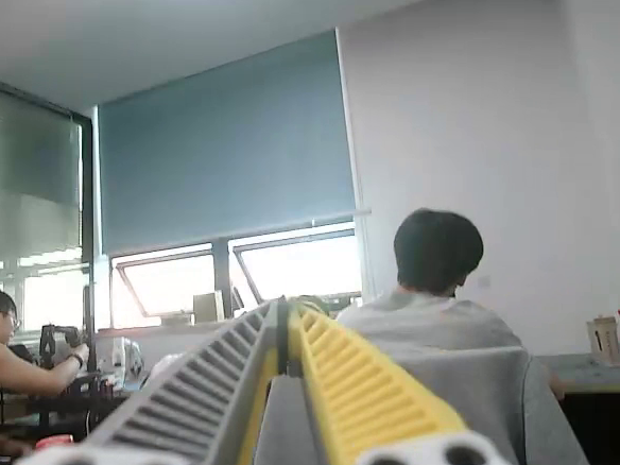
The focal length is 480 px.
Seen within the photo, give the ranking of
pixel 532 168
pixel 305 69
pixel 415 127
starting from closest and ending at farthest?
pixel 532 168
pixel 415 127
pixel 305 69

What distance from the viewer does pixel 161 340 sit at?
9.572ft

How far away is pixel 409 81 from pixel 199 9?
1095 mm

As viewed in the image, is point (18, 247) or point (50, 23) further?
point (18, 247)

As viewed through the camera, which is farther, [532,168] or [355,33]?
[355,33]

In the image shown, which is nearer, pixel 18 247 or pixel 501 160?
pixel 501 160

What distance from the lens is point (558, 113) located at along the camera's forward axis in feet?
7.07

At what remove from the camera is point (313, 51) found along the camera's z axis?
266.8cm

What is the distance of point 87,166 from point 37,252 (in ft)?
2.18

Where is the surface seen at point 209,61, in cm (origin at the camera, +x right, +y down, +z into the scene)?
(-58.1, -99.3, 277.8)

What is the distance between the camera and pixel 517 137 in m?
2.22

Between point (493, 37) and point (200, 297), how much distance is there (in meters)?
2.08

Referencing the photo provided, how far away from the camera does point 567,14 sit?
85.56 inches

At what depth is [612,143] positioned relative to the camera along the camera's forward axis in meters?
1.99

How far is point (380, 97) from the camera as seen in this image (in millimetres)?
2506

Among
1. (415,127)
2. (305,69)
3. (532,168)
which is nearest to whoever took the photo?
(532,168)

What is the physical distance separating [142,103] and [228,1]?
1153mm

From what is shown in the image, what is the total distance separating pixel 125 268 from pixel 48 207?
23.48 inches

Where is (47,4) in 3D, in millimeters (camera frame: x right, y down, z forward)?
(-1206, -1046, 2194)

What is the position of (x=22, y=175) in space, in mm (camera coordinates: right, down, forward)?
(-1732, -343, 2916)

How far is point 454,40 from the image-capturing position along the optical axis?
7.773 ft

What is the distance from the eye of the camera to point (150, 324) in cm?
298.3

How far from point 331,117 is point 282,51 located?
20.27 inches
